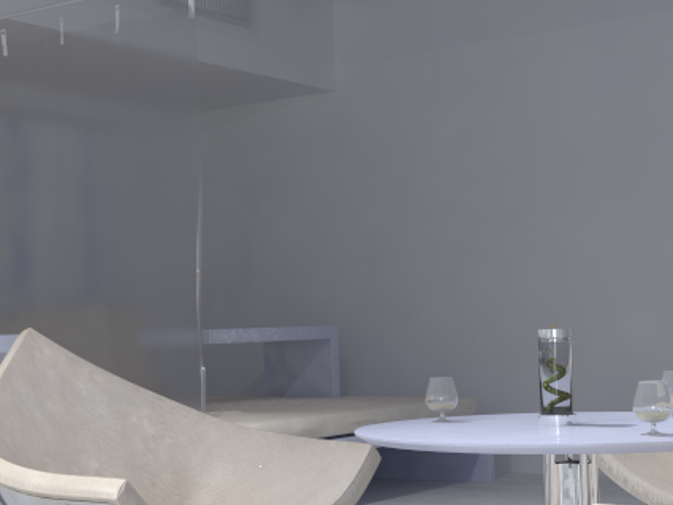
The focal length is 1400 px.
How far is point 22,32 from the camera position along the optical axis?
18.9 ft

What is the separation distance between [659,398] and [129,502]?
952mm

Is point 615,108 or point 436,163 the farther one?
point 436,163

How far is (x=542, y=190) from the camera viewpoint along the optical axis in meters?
6.94

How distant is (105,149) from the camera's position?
5027 millimetres

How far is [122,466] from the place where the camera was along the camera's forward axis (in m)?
3.23

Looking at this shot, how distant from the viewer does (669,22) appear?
21.8 feet

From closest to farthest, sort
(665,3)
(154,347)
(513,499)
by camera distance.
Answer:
(154,347) < (513,499) < (665,3)

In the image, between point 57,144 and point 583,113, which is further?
point 583,113

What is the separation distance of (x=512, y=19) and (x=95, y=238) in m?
2.84

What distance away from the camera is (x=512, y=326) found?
6997 millimetres

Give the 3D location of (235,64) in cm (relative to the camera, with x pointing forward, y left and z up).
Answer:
(681, 49, 91)

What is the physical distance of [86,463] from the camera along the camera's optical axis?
10.4ft

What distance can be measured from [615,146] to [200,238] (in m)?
2.65

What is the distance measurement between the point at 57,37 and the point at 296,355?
8.08 feet

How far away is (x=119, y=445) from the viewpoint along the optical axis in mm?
3257

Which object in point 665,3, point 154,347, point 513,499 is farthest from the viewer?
point 665,3

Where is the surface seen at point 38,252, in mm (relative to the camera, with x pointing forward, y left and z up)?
(5217, 1119, 2)

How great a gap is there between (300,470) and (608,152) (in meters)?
3.91

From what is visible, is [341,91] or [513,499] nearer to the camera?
[513,499]

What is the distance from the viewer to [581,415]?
3.00 m

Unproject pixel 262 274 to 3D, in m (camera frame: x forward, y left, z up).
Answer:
(7.80, 0.41, -0.12)

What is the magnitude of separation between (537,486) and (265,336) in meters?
1.40
